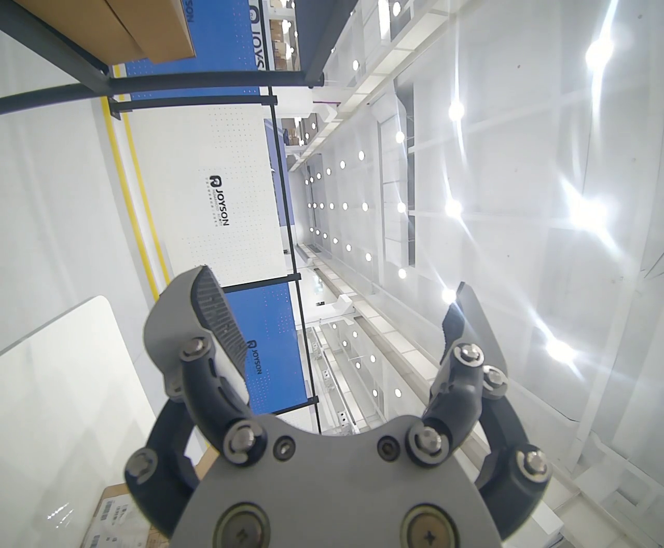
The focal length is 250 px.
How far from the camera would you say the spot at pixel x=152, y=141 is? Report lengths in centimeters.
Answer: 182 centimetres
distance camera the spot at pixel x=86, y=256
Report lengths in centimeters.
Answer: 126 centimetres
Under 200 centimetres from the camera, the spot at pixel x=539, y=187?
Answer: No
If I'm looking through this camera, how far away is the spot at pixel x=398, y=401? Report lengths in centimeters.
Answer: 900 centimetres
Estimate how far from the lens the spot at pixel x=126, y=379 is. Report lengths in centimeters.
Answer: 52 centimetres
